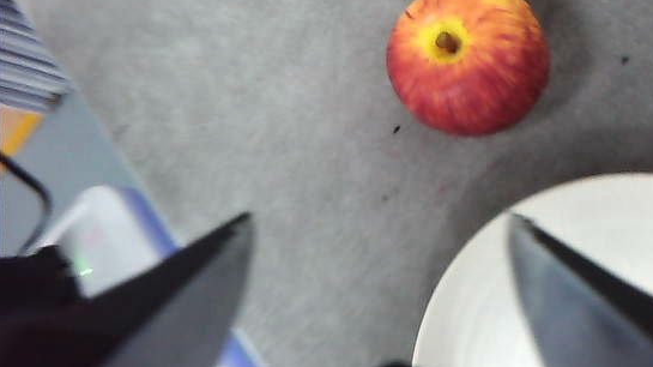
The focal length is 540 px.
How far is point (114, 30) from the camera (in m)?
0.405
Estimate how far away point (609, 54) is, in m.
0.261
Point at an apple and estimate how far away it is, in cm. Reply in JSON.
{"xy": [469, 56], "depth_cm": 22.2}
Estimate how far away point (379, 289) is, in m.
0.290
